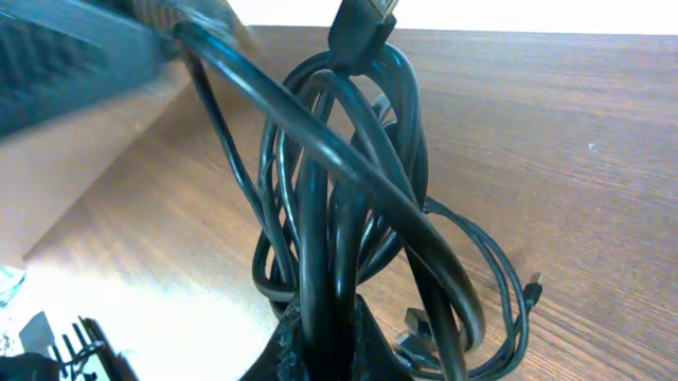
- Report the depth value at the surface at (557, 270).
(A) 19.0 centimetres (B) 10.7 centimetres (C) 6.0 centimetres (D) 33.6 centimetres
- D
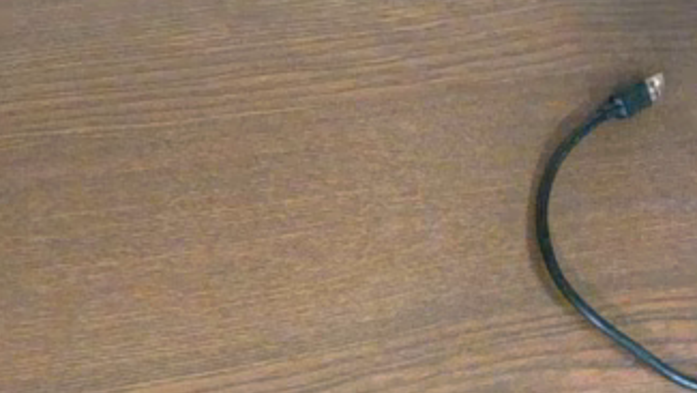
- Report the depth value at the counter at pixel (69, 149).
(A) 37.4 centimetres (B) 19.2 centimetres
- A
